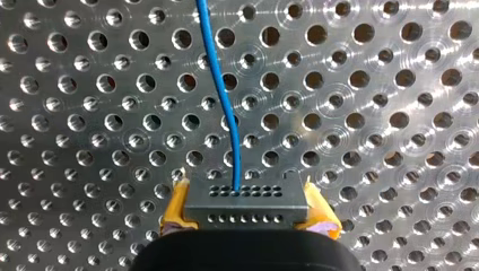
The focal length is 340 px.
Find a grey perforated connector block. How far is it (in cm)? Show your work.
Position in the image: (268, 206)
Endpoints: (186, 201), (305, 201)
Apparent size = 305 - 186 = 119 px
Real size ≈ 4.3 cm
Depth = focal length × real size / apparent size = 340 × 4.3 / 119 = 12.3 cm
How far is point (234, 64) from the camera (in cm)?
15.9
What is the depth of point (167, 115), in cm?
17.1
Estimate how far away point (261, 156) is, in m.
0.176
